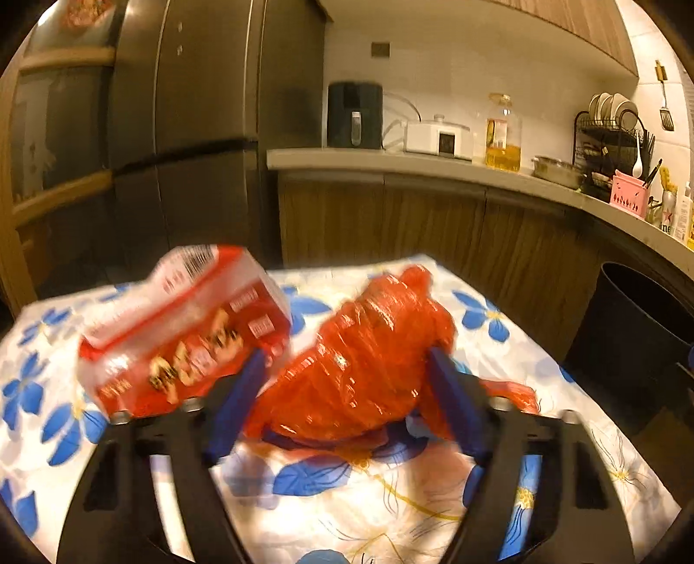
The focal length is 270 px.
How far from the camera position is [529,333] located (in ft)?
2.698

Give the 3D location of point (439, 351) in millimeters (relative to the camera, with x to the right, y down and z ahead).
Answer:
(38, 27, 103)

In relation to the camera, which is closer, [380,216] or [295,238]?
[380,216]

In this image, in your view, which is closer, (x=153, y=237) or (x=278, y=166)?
(x=278, y=166)

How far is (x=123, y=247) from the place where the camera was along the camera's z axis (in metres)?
0.849

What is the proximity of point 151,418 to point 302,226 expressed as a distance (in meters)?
0.781

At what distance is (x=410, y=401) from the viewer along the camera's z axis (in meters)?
0.104

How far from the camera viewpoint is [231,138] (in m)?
0.580

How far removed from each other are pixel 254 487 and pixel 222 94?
0.785 metres

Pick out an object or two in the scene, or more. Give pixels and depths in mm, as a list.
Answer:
- crumpled red plastic bag (369, 359): 101 mm
- floral tablecloth (347, 500): 104 mm
- red-and-white snack packet (182, 329): 154 mm

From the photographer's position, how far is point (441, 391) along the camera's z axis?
0.089 meters

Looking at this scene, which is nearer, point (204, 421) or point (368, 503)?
point (204, 421)

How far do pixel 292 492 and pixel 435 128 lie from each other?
996 millimetres

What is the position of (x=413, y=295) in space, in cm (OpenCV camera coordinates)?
(3.0, 0.5, 11.5)

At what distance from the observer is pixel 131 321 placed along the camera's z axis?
0.129 meters

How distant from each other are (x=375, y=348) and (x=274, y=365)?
10.9 cm

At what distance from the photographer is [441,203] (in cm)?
69.1

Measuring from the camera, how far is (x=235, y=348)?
0.167 m
